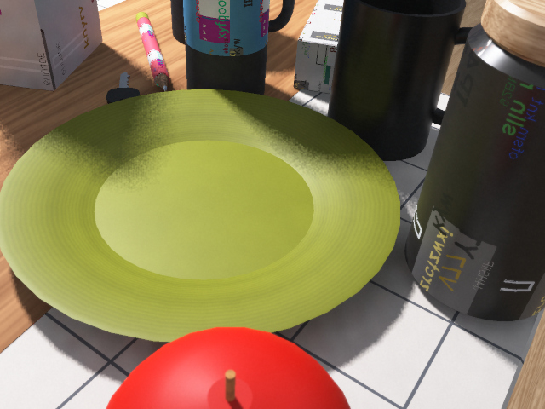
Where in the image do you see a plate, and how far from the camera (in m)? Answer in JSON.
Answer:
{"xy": [197, 215], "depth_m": 0.296}

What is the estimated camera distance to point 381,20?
30.0 centimetres

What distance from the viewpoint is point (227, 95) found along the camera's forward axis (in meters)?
0.377

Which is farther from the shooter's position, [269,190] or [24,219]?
[269,190]

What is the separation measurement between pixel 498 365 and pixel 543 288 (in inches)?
1.55

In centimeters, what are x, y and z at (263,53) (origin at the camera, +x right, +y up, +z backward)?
(-0.6, 10.9, -38.8)

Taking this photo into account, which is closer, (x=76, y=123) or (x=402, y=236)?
(x=402, y=236)

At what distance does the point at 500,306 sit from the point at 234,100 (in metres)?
0.219

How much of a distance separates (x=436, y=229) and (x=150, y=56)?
28.6 centimetres

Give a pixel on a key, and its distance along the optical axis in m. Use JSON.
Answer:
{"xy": [122, 90], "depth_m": 0.400}

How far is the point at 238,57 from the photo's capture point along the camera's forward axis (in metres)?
0.373

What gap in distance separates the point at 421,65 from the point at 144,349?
21.7 cm

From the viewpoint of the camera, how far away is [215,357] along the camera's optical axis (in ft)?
0.485

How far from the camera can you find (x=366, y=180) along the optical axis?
31.3 centimetres

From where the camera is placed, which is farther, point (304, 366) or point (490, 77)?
point (490, 77)

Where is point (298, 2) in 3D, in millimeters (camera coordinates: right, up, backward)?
(28, 215, -576)

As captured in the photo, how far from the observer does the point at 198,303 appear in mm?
239

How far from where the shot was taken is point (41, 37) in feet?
1.219

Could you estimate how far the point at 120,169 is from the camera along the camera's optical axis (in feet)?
1.063
